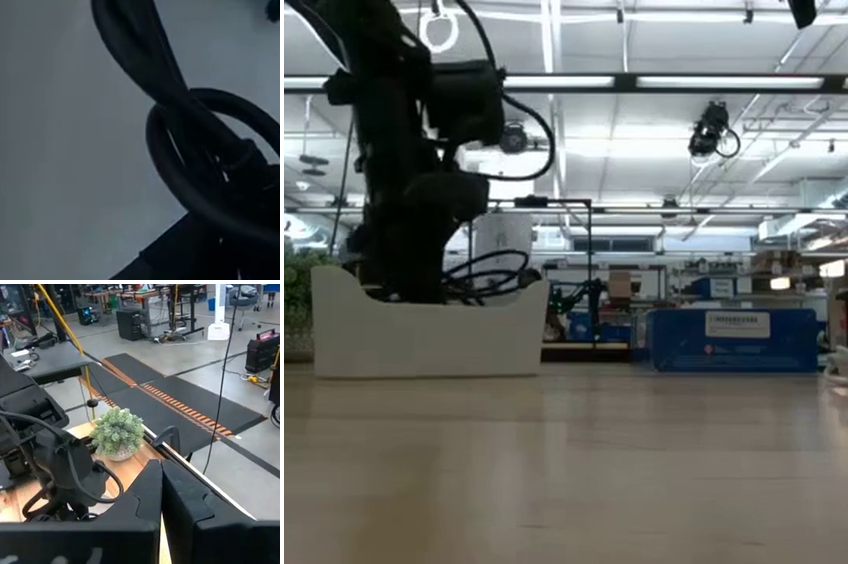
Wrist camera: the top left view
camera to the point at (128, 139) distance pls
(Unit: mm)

roughly 162 millimetres

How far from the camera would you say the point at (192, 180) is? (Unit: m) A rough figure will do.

roughly 0.09 metres

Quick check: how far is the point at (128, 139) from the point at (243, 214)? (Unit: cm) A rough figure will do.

roughly 8 centimetres

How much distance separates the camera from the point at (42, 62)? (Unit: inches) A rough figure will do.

roughly 6 inches

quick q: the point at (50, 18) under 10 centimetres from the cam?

no

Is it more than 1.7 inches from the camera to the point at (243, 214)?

yes

